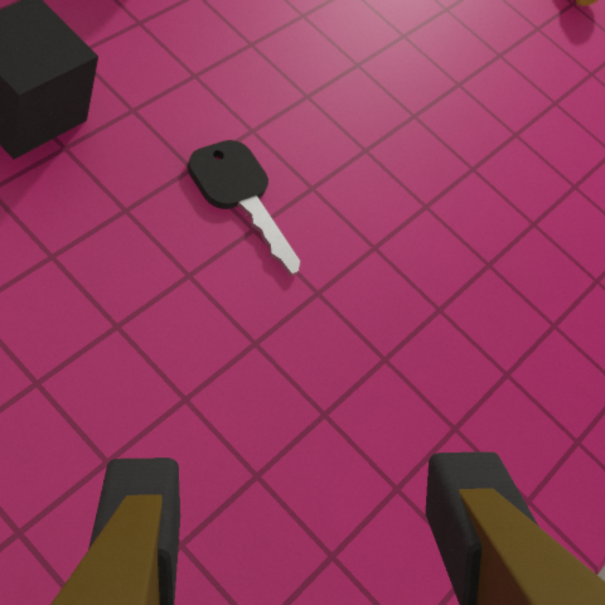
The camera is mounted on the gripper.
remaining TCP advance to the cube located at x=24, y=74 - 0.171 m.
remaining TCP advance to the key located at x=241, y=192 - 0.191 m.
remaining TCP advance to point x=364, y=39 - 0.267 m.
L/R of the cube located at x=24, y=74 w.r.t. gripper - Left.
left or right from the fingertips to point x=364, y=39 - Right.
